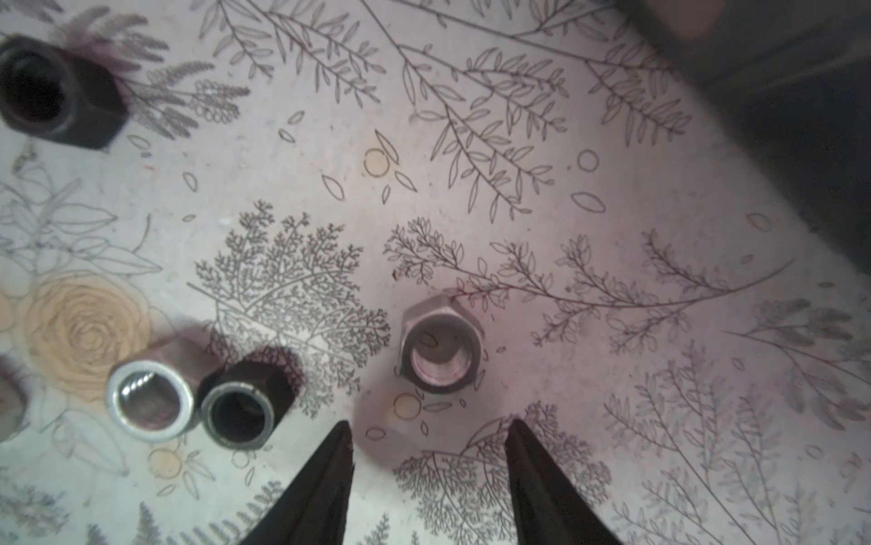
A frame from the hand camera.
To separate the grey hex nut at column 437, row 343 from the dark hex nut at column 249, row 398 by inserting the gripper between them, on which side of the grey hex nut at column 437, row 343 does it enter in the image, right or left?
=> left
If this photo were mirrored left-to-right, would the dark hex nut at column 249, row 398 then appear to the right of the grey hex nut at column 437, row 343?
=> yes
